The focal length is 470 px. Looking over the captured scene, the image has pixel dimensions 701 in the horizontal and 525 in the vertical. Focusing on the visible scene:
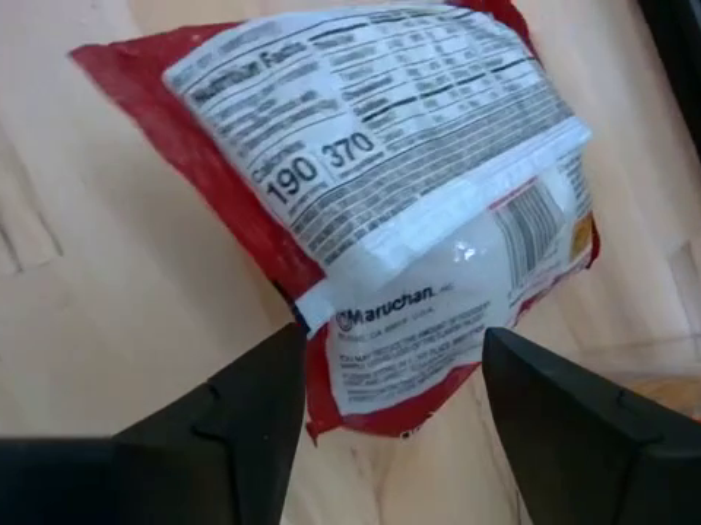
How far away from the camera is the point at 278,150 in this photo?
9.7 cm

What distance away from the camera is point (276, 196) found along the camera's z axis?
0.097 metres

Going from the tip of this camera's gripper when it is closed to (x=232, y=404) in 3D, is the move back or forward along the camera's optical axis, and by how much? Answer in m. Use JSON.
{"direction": "back", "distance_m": 0.042}

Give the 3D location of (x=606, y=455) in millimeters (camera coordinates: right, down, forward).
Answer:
(34, 26, 62)

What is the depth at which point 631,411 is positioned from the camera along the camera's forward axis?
0.213 feet

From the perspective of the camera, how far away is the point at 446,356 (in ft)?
0.371

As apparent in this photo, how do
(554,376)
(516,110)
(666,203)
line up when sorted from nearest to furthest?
1. (554,376)
2. (516,110)
3. (666,203)

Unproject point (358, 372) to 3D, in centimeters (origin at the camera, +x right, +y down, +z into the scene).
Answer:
(0.2, 2.5, 10.6)

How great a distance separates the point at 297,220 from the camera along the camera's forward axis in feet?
0.317

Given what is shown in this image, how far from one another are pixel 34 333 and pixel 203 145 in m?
0.075

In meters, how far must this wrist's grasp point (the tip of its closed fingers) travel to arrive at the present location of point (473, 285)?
0.022

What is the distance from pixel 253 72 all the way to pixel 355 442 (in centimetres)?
11.5

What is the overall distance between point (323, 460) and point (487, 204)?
0.094 meters

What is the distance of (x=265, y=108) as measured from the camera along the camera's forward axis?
0.098m

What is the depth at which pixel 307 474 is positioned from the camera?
0.148 m

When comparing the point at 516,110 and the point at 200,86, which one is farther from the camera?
the point at 516,110

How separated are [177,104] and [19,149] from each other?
0.207 ft

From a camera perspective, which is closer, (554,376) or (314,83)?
(554,376)

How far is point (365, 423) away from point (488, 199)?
62 mm

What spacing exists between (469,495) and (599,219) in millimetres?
127

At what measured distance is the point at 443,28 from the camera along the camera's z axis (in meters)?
0.130

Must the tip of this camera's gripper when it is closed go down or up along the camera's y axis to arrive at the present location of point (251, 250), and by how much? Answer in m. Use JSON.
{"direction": "up", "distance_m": 0.022}

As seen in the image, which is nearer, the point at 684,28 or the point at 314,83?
the point at 314,83

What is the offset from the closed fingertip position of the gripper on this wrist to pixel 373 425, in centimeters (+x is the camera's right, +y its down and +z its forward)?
(-0.6, 2.1, 0.7)

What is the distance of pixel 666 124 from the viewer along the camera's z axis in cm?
22.8

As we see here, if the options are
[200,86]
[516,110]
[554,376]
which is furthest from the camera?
[516,110]

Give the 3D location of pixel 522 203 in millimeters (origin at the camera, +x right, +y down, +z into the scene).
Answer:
(44, -15, 123)
